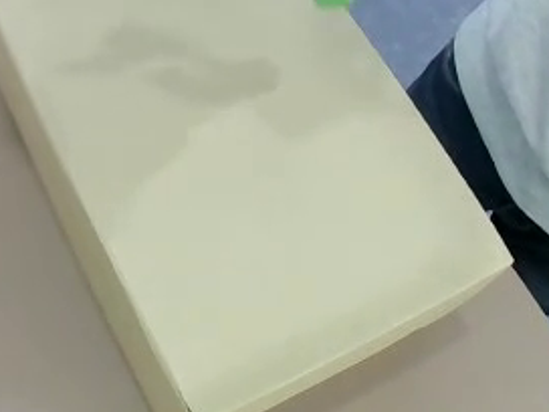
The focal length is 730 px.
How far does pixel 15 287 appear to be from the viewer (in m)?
0.479

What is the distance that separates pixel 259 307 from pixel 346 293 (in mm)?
49

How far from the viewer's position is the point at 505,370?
52.5 centimetres

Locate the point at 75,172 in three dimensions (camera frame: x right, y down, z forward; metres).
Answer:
(-0.109, -0.019, 0.394)

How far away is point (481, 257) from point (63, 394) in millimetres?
278

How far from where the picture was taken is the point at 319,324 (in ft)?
1.257

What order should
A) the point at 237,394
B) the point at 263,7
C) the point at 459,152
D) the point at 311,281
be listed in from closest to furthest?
the point at 237,394
the point at 311,281
the point at 263,7
the point at 459,152

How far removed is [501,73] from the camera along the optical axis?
666 millimetres

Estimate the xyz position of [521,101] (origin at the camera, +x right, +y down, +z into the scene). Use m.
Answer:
(0.228, -0.097, 0.647)

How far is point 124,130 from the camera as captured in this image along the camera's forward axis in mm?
411

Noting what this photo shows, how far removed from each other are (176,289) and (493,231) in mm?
194

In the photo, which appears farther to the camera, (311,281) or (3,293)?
(3,293)

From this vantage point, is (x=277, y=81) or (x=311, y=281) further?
(x=277, y=81)

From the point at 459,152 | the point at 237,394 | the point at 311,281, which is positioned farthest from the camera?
the point at 459,152

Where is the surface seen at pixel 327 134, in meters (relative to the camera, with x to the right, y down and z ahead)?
(0.032, -0.043, 0.437)

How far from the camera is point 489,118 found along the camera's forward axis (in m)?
0.699

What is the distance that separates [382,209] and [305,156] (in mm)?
54

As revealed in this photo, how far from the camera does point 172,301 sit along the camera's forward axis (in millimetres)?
373

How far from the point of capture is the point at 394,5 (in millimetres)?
2029

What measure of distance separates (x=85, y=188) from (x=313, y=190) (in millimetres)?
128

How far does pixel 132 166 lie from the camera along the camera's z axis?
402 millimetres

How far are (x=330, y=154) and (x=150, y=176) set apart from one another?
106 mm
